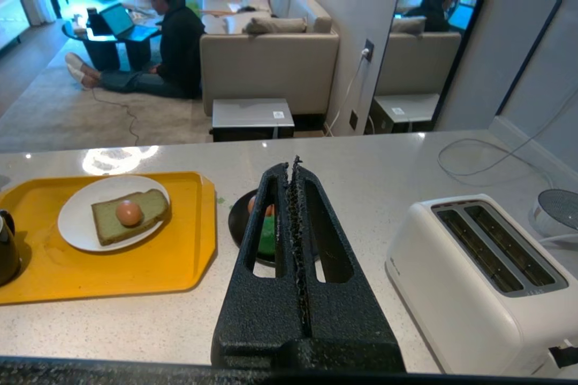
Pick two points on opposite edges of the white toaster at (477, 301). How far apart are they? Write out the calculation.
Actual span ≈ 19.3 cm
Endpoints: (432, 350), (536, 240)
Span in pixels = √((536 - 432)² + (350 - 240)²) = 151 px
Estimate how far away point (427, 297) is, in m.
0.469
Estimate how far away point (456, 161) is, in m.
0.841
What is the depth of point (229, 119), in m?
2.055
